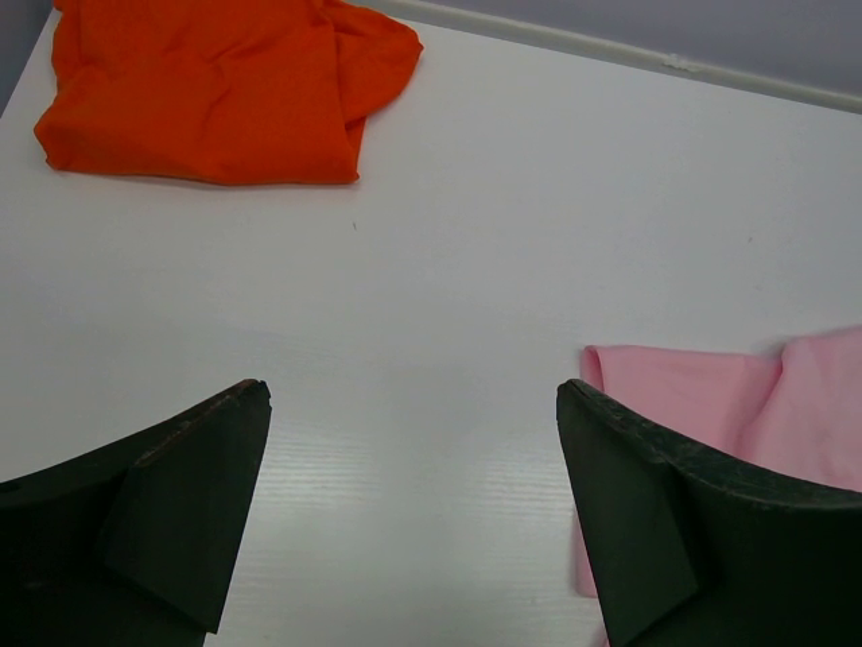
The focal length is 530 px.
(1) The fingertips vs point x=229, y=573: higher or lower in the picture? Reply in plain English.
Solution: The fingertips are higher in the picture.
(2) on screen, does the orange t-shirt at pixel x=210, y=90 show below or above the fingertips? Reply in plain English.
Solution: The orange t-shirt at pixel x=210, y=90 appears above the fingertips in the picture.
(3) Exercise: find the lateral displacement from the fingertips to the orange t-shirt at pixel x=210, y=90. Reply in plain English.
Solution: For the orange t-shirt: 16.7 centimeters left.
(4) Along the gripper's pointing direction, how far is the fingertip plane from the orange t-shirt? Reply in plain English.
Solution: 32.0 centimeters more.
